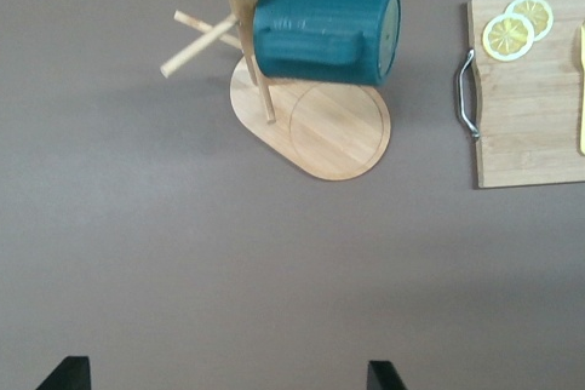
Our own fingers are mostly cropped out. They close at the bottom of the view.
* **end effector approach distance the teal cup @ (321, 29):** 18.9 cm
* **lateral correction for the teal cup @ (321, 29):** right
